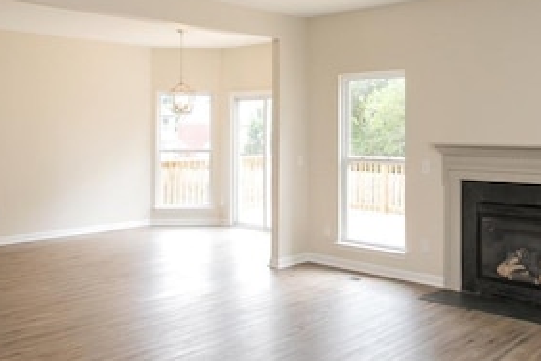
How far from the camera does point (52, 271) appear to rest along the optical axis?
680 centimetres

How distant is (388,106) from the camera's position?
20.4 ft

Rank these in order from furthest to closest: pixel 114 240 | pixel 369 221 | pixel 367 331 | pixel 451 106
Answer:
pixel 114 240 → pixel 369 221 → pixel 451 106 → pixel 367 331

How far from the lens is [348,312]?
201 inches

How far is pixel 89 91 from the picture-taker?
8957 millimetres

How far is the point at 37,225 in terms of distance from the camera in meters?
8.63

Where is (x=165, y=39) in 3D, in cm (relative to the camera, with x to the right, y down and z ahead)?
(-141, -196, 855)

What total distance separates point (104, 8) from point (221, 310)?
8.72 ft

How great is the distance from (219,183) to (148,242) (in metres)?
1.69

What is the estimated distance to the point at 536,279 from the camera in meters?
5.10

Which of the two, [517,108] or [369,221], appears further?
[369,221]

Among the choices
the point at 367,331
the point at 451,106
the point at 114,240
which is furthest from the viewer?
the point at 114,240

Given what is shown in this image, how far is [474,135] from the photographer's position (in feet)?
17.8

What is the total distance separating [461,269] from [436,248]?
0.33m

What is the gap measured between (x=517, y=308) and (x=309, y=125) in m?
3.03

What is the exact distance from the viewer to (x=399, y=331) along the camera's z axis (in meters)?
4.59

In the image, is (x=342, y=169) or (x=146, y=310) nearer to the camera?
(x=146, y=310)

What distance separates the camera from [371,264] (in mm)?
6473

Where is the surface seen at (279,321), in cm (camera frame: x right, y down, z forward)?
(9, 108, 492)

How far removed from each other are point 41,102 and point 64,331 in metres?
4.51

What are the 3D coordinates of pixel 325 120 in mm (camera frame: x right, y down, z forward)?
(623, -681, 6796)

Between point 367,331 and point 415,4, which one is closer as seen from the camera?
point 367,331

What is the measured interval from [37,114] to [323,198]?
13.6 feet
